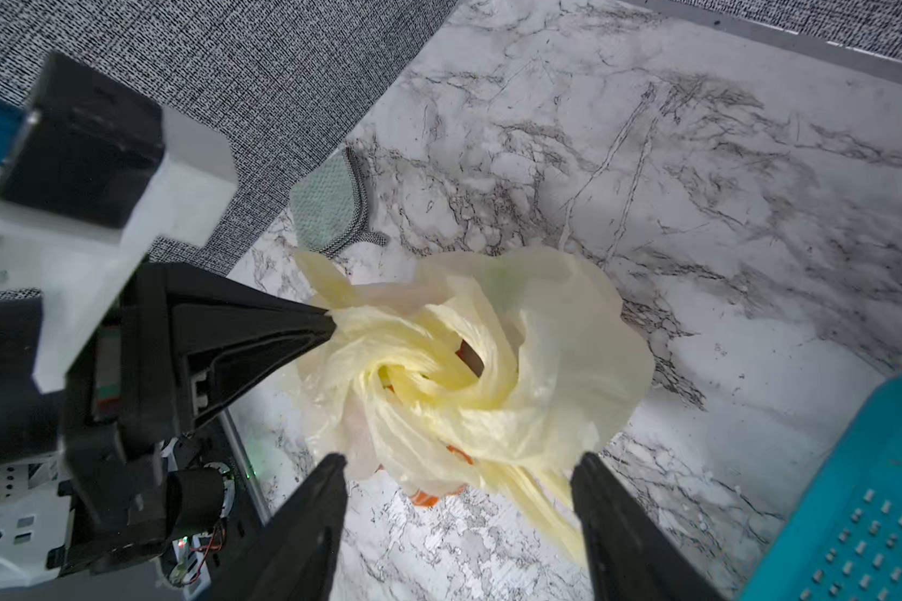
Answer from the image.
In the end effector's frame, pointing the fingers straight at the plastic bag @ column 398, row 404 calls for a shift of 3 cm left and 6 cm down.
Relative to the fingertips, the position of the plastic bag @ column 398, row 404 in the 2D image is higher.
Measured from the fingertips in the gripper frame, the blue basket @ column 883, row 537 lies 28 cm right, 16 cm down and 8 cm forward.
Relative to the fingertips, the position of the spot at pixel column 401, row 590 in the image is lower.
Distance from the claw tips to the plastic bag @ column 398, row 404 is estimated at 11 cm.
